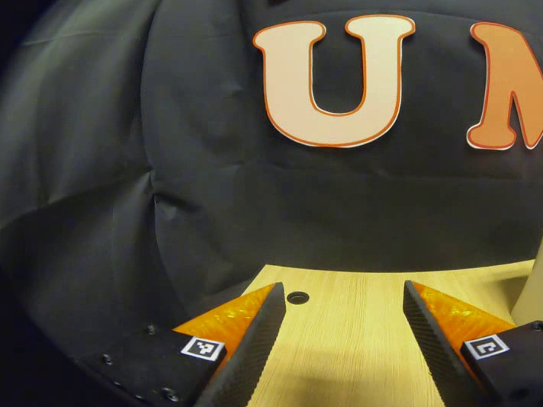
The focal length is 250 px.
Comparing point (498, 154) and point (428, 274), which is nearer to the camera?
point (498, 154)

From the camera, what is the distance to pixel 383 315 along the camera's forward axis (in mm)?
428

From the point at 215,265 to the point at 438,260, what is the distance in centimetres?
52.5

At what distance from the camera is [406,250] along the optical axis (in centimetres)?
45.3

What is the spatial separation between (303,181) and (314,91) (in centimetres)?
19.1

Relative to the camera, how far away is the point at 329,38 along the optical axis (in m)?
0.31

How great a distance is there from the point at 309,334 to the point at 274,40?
637 mm

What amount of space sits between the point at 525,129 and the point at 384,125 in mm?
283

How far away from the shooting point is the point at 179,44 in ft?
1.21

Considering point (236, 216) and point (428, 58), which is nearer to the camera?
point (428, 58)

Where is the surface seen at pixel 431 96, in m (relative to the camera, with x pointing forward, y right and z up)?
(0.296, 0.249, 0.199)

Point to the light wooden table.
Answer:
(351, 366)

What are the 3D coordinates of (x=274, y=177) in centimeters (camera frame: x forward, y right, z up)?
(47.6, 0.4, 5.8)

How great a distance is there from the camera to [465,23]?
19.6 cm

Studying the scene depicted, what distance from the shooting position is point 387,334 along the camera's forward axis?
0.38m

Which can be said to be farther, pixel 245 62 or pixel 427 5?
pixel 245 62

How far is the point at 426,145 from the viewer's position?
1.112ft

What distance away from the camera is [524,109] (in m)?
0.22
